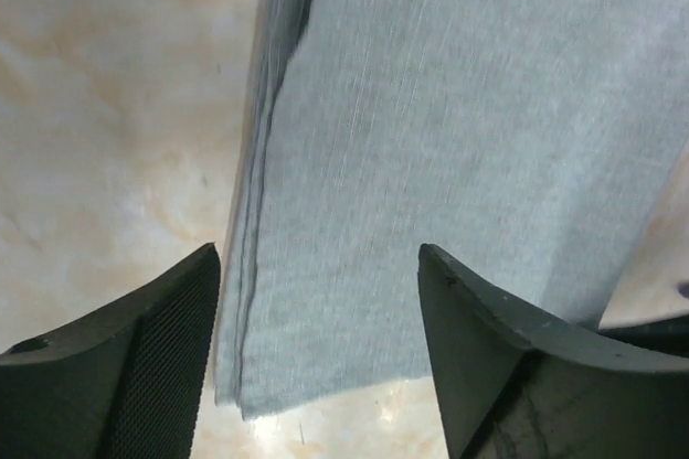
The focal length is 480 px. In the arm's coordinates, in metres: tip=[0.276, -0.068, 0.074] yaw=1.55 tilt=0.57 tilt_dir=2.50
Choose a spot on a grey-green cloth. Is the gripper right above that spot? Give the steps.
Grey-green cloth: at (485, 89)
Going straight down, the gripper lands at: (267, 183)
Offset right in the picture ≈ 0.104 m
Offset up in the picture ≈ 0.034 m
Picture right, in the arm's axes = (cos(yaw), sin(yaw)) = (cos(1.55), sin(1.55)) = (0.021, 1.000)
Picture up, in the arm's axes = (-sin(yaw), cos(yaw)) = (-1.000, 0.021)
Move = offset right × picture right + offset up × picture up = 0.104 × (0.021, 1.000) + 0.034 × (-1.000, 0.021) = (-0.032, 0.105) m
New position = tip + move = (0.276, -0.068) + (-0.032, 0.105) = (0.244, 0.037) m
Distance to move = √((-0.032)² + 0.105²) = 0.110 m
Lined up (within 0.02 m)? 0.110 ≥ 0.02, so no
